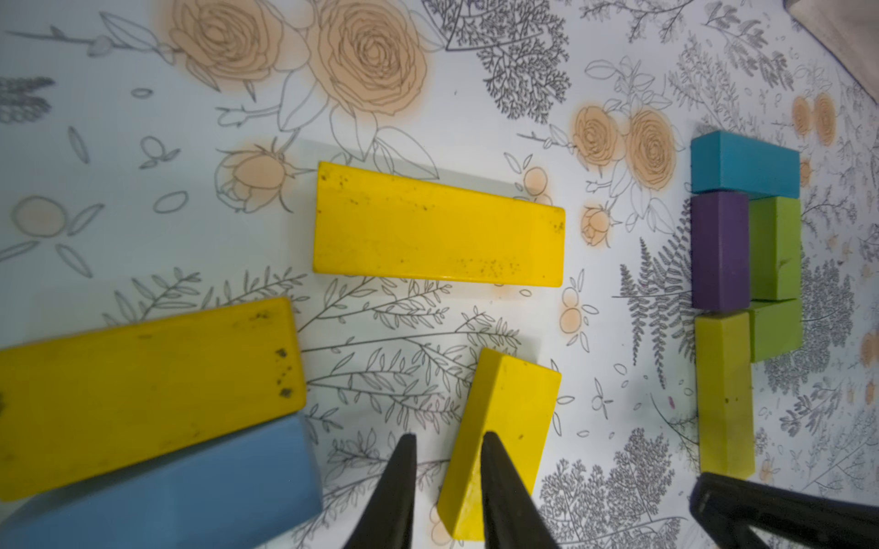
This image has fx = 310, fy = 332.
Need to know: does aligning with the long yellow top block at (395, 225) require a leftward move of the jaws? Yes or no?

yes

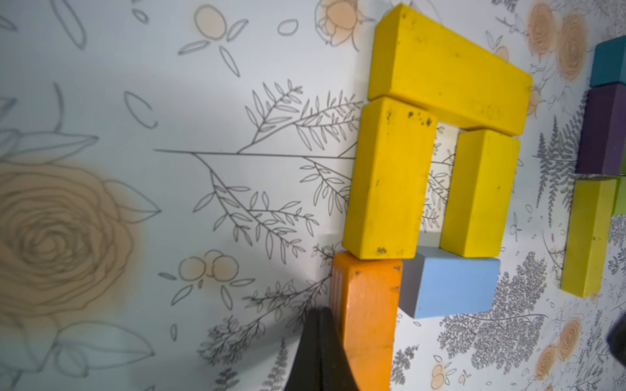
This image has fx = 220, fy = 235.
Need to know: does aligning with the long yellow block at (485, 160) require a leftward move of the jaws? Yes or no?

no

